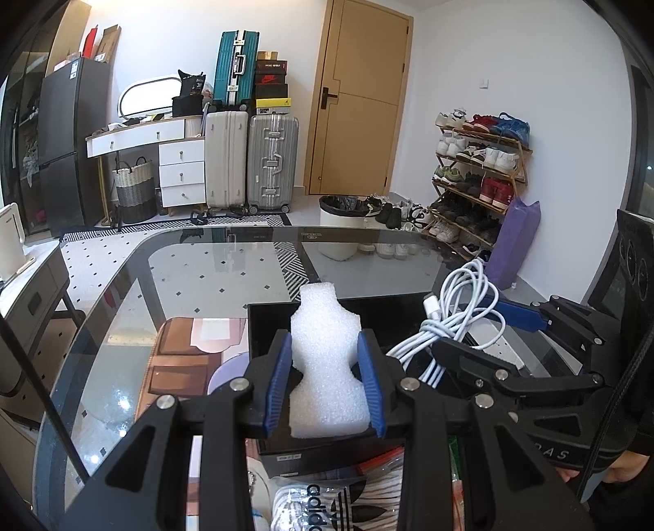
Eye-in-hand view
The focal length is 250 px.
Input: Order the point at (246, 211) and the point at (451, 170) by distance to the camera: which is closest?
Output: The point at (451, 170).
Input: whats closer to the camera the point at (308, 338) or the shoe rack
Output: The point at (308, 338).
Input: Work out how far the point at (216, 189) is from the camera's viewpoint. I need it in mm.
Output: 1425 millimeters.
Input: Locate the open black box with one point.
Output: (393, 315)
